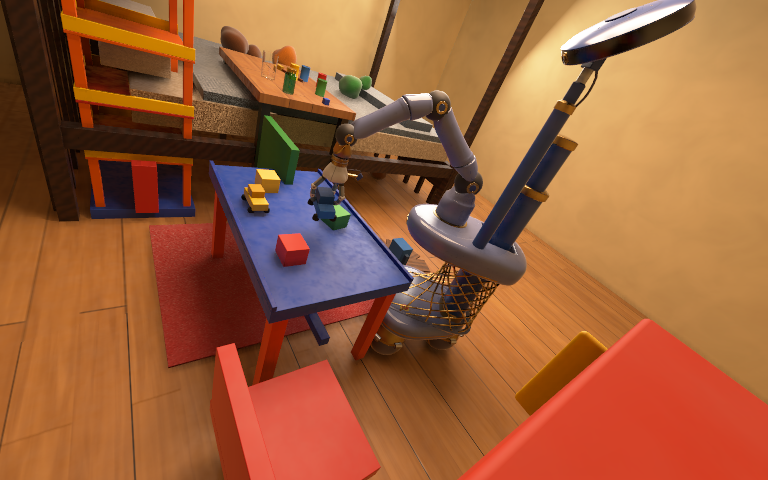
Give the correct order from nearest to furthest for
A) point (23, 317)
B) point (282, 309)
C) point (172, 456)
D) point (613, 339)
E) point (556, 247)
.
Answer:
1. point (282, 309)
2. point (172, 456)
3. point (23, 317)
4. point (613, 339)
5. point (556, 247)

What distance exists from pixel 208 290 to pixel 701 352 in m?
3.789

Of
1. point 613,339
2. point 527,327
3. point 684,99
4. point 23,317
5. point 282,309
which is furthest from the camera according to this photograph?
point 684,99

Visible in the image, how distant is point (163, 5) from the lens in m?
2.561

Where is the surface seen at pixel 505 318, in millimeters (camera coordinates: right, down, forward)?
(833, 538, 2123)

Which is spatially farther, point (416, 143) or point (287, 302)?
point (416, 143)

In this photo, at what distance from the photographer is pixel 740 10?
233.6 cm

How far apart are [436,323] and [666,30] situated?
1.212 metres

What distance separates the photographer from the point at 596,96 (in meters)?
3.087

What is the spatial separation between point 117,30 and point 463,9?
409.8cm

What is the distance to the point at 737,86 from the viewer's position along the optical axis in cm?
237.4

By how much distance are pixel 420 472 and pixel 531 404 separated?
1295 millimetres

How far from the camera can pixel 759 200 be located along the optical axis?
2331mm

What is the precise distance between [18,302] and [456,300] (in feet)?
5.610

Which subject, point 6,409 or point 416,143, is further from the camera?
point 416,143

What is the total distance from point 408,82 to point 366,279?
3.907 m

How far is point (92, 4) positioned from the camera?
1540 millimetres

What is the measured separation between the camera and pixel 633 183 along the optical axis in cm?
290.9

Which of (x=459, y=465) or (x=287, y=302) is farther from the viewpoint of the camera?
(x=459, y=465)

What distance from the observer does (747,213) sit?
2.381m

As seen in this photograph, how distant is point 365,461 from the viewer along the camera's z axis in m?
0.862

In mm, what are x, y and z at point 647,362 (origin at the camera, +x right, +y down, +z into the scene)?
(70, 33, 82)

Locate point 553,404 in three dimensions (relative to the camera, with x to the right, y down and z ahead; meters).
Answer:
(0.033, 0.032, 0.060)
